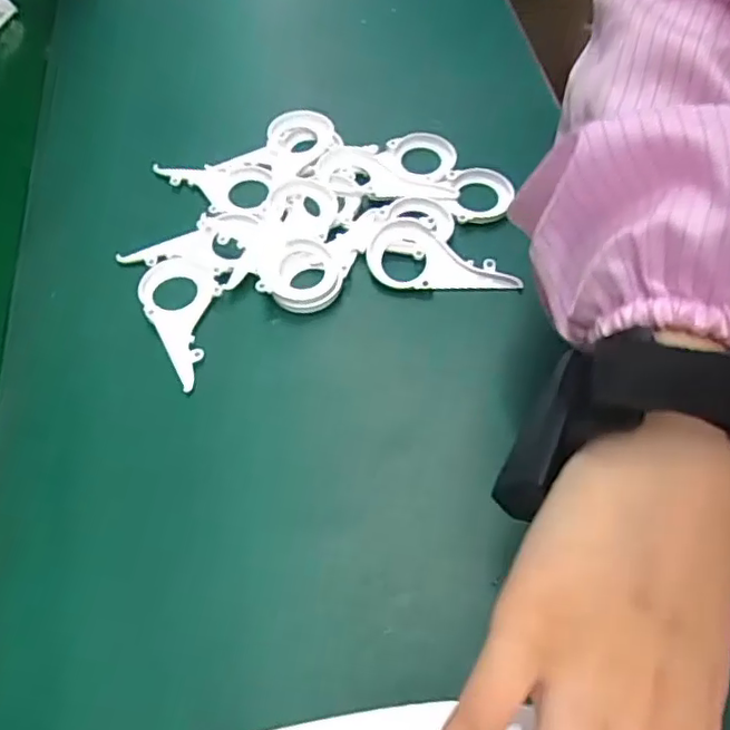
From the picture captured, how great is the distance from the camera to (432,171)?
467 mm

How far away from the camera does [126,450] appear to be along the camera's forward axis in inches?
14.15

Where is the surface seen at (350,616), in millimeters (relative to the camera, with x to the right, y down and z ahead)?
(-7, 120, 303)

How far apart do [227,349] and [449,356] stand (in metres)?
0.130

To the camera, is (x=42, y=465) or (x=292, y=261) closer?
(x=42, y=465)

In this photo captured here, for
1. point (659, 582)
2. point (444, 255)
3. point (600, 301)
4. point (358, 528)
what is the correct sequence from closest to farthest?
point (659, 582) < point (600, 301) < point (358, 528) < point (444, 255)

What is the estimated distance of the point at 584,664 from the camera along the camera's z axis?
0.585 ft

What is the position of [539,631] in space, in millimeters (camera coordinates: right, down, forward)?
(50, 77, 182)

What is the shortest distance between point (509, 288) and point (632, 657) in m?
0.260

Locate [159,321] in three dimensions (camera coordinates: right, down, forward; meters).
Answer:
(-0.123, -0.025, 0.399)

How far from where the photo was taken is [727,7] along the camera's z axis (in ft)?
0.813

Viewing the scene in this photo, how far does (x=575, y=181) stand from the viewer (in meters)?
0.222

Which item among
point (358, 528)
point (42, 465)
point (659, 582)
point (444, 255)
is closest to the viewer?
point (659, 582)

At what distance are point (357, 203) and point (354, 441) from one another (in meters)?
0.174

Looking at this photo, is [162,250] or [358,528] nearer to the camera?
[358,528]

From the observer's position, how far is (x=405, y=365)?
37.7cm

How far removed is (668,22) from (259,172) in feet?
0.959

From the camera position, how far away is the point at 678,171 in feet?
0.658

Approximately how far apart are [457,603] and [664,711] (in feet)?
0.434

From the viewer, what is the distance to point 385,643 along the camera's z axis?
29.4cm

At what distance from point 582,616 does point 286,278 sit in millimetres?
287

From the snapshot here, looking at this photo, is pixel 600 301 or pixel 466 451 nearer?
pixel 600 301

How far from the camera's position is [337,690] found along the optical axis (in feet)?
0.927
